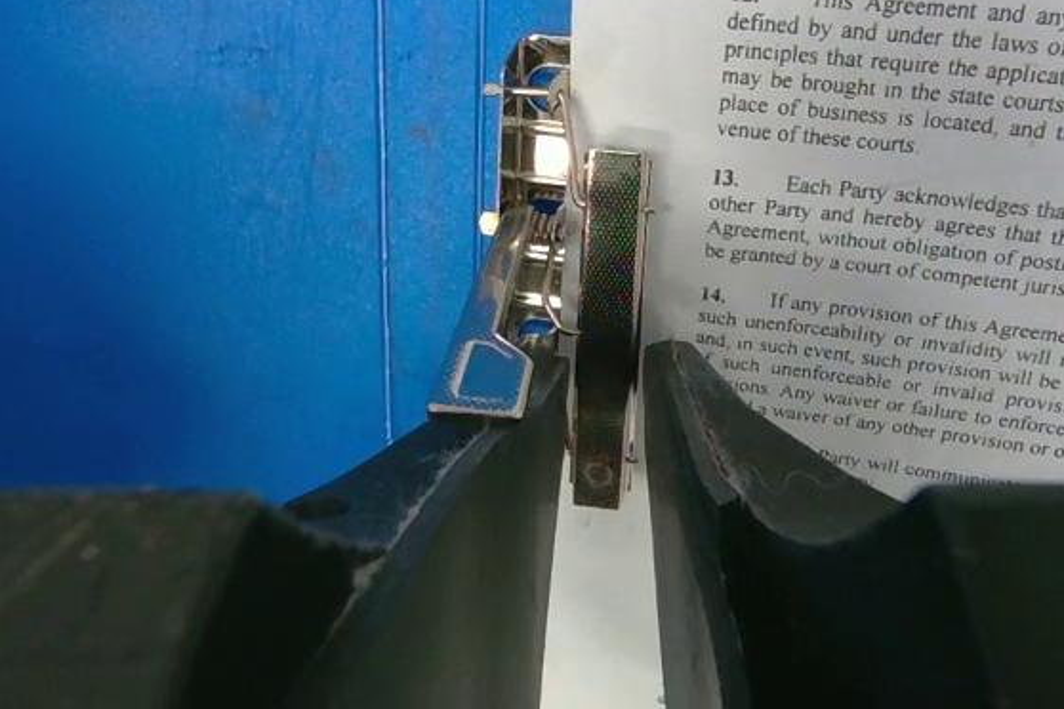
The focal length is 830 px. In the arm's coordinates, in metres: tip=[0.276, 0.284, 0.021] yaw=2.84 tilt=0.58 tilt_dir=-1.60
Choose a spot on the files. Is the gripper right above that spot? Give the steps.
Files: at (1055, 79)
Going straight down, the gripper lands at: (602, 347)
Gap right in the picture ≈ 0.071 m
Gap up in the picture ≈ 0.050 m
Picture right, in the arm's axes = (cos(yaw), sin(yaw)) = (cos(2.84), sin(2.84)) = (-0.955, 0.297)
Picture up, in the arm's axes = (-sin(yaw), cos(yaw)) = (-0.297, -0.955)
Move = gap right * picture right + gap up * picture up = 0.071 * (-0.955, 0.297) + 0.050 * (-0.297, -0.955) = (-0.083, -0.027) m
New position = tip + move = (0.276, 0.284) + (-0.083, -0.027) = (0.193, 0.257) m
Length of the move = sqrt((-0.083)^2 + (-0.027)^2) = 0.087 m
Lined up (within 0.02 m)? 0.087 >= 0.02, so no
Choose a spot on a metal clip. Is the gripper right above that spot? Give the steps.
Metal clip: at (605, 271)
Going straight down, the gripper lands at: (602, 347)
Gap right in the picture ≈ 0.001 m
Gap up in the picture ≈ 0.015 m
Picture right, in the arm's axes = (cos(yaw), sin(yaw)) = (cos(2.84), sin(2.84)) = (-0.955, 0.297)
Picture up, in the arm's axes = (-sin(yaw), cos(yaw)) = (-0.297, -0.955)
Move = gap right * picture right + gap up * picture up = 0.001 * (-0.955, 0.297) + 0.015 * (-0.297, -0.955) = (-0.005, -0.014) m
New position = tip + move = (0.276, 0.284) + (-0.005, -0.014) = (0.271, 0.270) m
Length of the move = sqrt((-0.005)^2 + (-0.014)^2) = 0.015 m
Lined up (within 0.02 m)? 0.015 < 0.02, so yes
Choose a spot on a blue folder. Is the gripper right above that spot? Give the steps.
Blue folder: at (102, 79)
Going straight down, the gripper lands at: (602, 347)
Gap right in the picture ≈ -0.102 m
Gap up in the picture ≈ 0.046 m
Picture right, in the arm's axes = (cos(yaw), sin(yaw)) = (cos(2.84), sin(2.84)) = (-0.955, 0.297)
Picture up, in the arm's axes = (-sin(yaw), cos(yaw)) = (-0.297, -0.955)
Move = gap right * picture right + gap up * picture up = -0.102 * (-0.955, 0.297) + 0.046 * (-0.297, -0.955) = (0.084, -0.074) m
New position = tip + move = (0.276, 0.284) + (0.084, -0.074) = (0.360, 0.210) m
Length of the move = sqrt(0.084^2 + (-0.074)^2) = 0.112 m
Lined up (within 0.02 m)? 0.112 >= 0.02, so no
